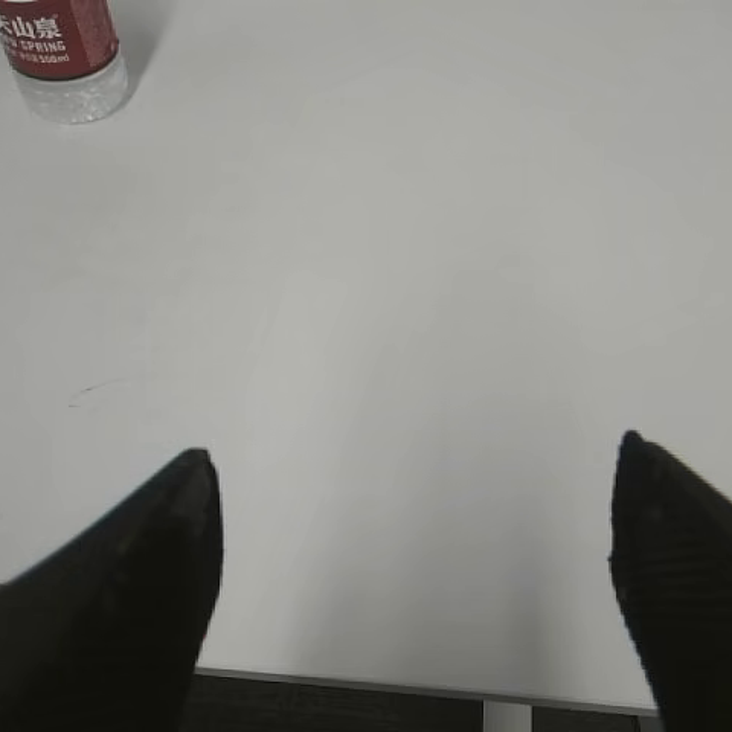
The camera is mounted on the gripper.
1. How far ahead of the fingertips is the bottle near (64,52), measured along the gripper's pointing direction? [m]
Approx. 0.369 m.
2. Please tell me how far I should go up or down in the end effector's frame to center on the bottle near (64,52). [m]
0.043 m up.
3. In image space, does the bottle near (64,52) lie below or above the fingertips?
Above.
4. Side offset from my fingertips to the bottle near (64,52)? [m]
0.196 m to the left.
